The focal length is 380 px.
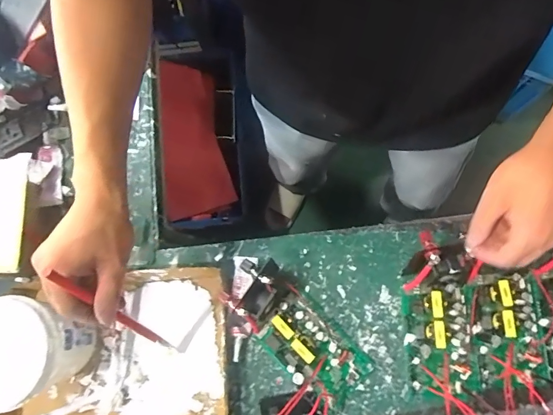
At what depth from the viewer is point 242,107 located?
1112 mm

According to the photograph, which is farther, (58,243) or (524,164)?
(58,243)

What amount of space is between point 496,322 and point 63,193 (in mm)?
665

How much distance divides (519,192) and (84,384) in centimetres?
60.3

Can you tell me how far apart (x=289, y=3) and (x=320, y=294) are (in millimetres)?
386

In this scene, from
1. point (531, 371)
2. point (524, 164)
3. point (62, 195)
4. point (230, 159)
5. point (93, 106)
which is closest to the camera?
point (524, 164)

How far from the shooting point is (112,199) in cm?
38.6

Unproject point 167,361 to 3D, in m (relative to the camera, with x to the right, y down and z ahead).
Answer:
(-0.149, 0.213, 0.543)

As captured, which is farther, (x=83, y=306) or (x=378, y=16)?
(x=83, y=306)

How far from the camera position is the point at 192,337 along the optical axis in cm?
55.6

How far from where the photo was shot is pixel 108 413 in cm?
53.6

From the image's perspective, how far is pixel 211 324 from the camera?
563mm

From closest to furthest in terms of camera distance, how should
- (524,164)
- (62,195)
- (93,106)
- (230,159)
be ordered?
(524,164), (93,106), (62,195), (230,159)

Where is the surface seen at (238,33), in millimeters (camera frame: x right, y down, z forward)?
(-104, -488, 1070)

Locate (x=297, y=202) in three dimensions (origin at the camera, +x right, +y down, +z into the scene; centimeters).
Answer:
(7.4, -1.8, 131.2)

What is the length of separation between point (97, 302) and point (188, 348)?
21.0 cm

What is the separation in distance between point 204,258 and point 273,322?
0.145m

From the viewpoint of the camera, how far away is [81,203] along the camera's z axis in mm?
380

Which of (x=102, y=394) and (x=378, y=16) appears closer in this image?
(x=378, y=16)

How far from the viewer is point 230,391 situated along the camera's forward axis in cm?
53.8

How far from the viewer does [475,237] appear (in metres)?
0.383

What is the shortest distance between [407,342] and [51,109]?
0.649 m

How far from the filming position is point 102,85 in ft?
1.197
